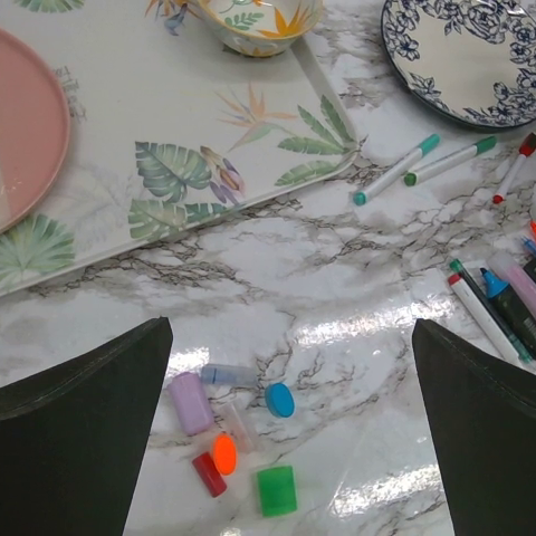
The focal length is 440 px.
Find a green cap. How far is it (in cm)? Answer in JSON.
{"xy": [276, 480], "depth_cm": 31.8}
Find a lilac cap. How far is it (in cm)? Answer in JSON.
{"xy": [187, 391], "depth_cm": 31.7}
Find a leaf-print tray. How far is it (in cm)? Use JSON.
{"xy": [191, 131], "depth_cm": 39.2}
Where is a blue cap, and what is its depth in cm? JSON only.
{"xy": [494, 285], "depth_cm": 40.7}
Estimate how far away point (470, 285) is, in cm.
40.6
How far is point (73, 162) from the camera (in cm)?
35.8
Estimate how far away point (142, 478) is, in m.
0.309
